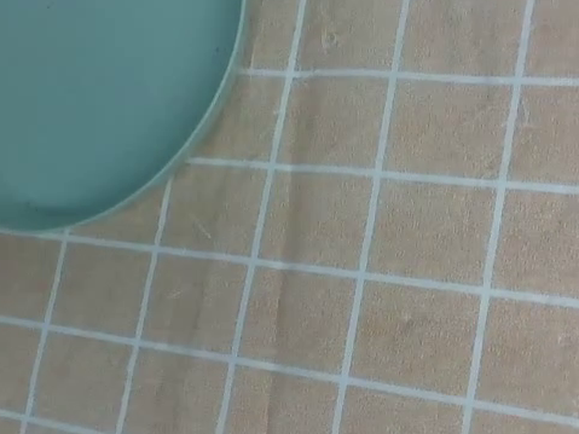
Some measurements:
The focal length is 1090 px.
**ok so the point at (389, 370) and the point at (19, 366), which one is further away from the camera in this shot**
point at (19, 366)

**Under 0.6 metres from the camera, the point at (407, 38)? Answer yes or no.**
Yes

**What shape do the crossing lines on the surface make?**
They form roughly square boxes.

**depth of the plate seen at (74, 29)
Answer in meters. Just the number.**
0.495

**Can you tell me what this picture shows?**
Part of a teal, plate-like dish sits in the upper left on a tan surface patterned with a grid of pale lines.

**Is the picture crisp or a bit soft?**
The picture looks a bit soft and slightly blurry.

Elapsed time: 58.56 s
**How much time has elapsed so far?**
The elapsed time is 58.56 s.

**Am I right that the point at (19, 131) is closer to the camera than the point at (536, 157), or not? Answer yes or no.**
No

